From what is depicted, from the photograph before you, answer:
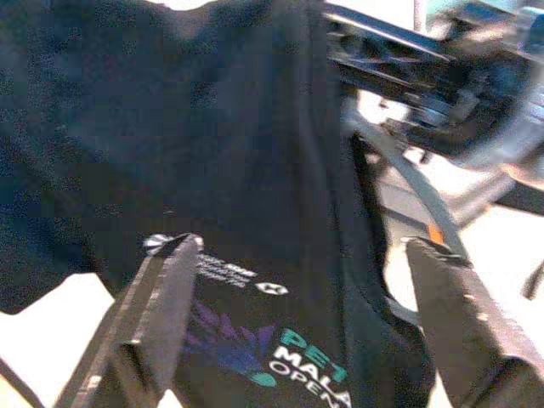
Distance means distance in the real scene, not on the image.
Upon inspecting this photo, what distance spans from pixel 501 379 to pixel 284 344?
0.907ft

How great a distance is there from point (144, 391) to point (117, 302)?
0.020 meters

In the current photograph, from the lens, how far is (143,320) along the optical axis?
72 millimetres

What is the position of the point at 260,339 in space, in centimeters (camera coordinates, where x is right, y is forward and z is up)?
(-1.1, 33.1, -13.3)

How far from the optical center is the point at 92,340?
2.66 inches

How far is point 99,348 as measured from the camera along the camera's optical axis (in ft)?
0.215

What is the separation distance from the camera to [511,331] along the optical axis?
0.224ft

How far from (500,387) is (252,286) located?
241 millimetres

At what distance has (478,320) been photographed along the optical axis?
72 millimetres

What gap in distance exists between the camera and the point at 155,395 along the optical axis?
0.242 feet

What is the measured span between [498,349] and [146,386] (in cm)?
7.1

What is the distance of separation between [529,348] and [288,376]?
1.036ft

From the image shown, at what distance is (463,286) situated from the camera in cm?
8.0

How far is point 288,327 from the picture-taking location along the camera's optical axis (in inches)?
12.30

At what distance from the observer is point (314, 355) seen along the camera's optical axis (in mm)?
313

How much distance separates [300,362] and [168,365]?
274 mm

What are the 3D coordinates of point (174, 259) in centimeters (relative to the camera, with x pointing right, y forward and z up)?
(-2.7, 9.4, -1.6)

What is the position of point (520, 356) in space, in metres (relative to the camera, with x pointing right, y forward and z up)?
(0.048, 0.065, -0.030)
